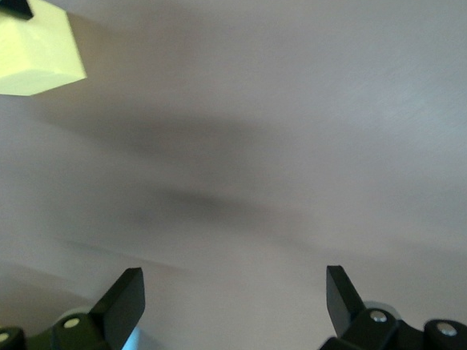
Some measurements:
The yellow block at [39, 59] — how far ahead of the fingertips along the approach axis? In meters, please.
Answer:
0.081
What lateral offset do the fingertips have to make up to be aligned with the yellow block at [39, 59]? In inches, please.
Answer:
5.9 left
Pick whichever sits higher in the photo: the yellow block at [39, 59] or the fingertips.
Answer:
the yellow block at [39, 59]
